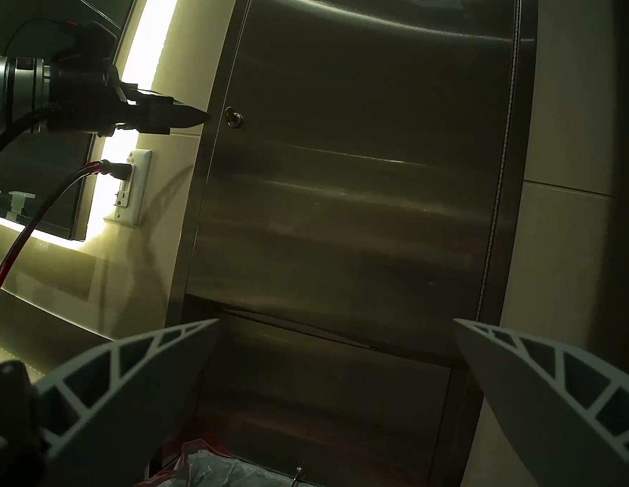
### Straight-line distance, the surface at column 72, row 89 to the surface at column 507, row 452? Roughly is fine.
64 cm

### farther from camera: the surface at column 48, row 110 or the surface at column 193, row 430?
The surface at column 193, row 430

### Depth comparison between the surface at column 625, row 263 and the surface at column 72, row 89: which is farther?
The surface at column 625, row 263

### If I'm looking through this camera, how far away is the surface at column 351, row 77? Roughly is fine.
44 cm

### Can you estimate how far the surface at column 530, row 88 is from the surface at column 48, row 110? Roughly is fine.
53 cm

